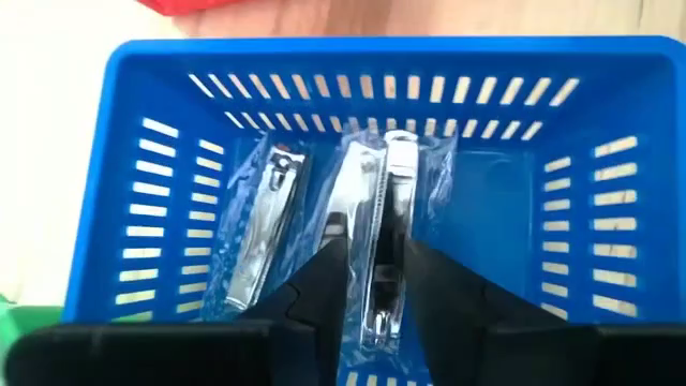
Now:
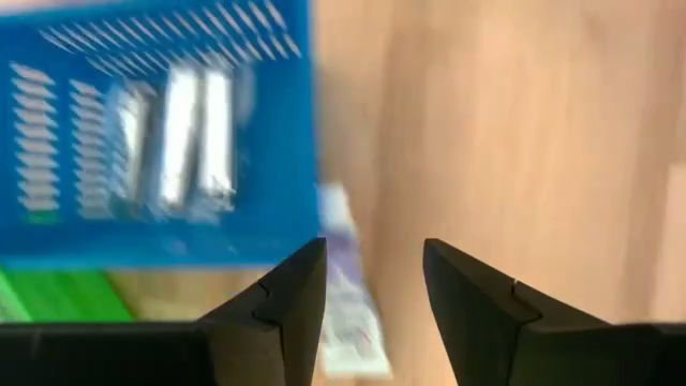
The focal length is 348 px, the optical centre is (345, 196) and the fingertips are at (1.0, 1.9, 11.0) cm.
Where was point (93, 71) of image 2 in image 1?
[228, 128]
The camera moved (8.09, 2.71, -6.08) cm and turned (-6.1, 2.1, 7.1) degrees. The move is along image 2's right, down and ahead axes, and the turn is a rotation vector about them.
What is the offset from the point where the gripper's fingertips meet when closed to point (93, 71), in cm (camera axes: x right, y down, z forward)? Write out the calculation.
Same point in image 1: (228, 128)
Lens distortion: small
Without the rotation = (228, 128) rotated by (6.1, -2.1, -7.1) degrees = (200, 104)
Parallax in x = 200 - 93 = 107 px
Pixels from centre = 200 - 345 = -145 px
Depth = (focal length * move right - pixels from centre * move ahead) / parallax = (348 * 8.09 - (-145) * (-6.08)) / 107 = (2815.32 - 881.6) / 107 = 1933.72 / 107 = 18.1 cm
Right of the camera ≈ -13.3 cm
Down from the camera ≈ -6.6 cm
From the fingertips = (right, down, depth) - fingertips = (-13.3, -6.6, 18.1) - (1.0, 1.9, 11.0) = (-14.3, -8.5, 7.1) cm
Is that point where the fingertips would close? no
